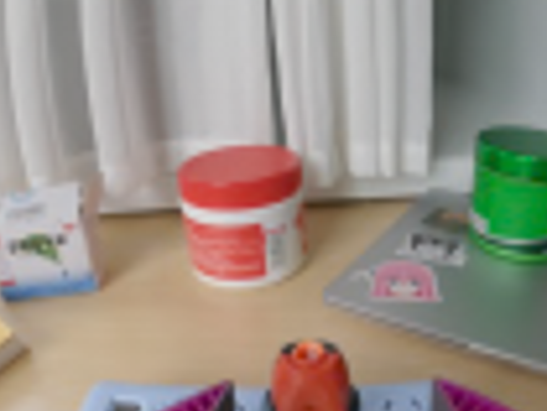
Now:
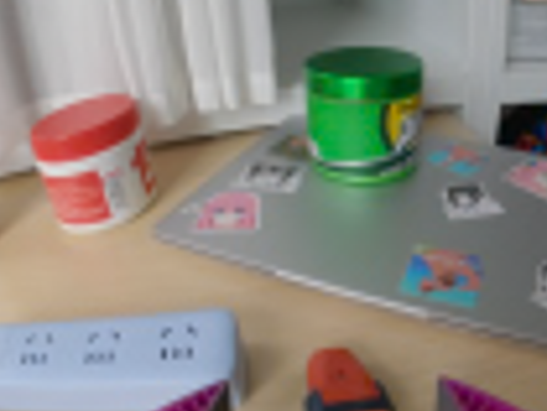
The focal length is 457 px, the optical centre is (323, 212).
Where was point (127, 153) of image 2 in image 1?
[291, 210]
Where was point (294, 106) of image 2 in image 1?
[442, 179]
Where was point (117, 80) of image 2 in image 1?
[272, 131]
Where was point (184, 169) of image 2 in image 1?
[331, 231]
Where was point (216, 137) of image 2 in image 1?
[360, 202]
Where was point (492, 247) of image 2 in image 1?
out of view
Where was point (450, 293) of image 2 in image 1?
out of view
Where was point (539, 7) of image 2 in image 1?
out of view
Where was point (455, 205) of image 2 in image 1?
out of view
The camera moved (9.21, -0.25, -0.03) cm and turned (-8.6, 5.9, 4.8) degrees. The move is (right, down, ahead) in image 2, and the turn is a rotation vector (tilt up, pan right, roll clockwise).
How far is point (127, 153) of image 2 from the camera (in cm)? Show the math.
In image 1: (291, 210)
Lens distortion: too large to triangulate
Estimated depth ≈ 32.7 cm
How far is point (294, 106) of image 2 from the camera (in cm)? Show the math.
In image 1: (442, 179)
Lens distortion: small
Without the rotation = (442, 179) rotated by (8.6, -5.9, -4.8) degrees = (389, 102)
Parallax in x = 389 - 294 = 95 px
Pixels from centre = 389 - 323 = 66 px
Depth = (focal length * move right - pixels from centre * move ahead) / parallax = (457 * 9.21 - 66 * (-0.03)) / 95 = (4208.97 - (-1.98)) / 95 = 4210.95 / 95 = 44.3 cm
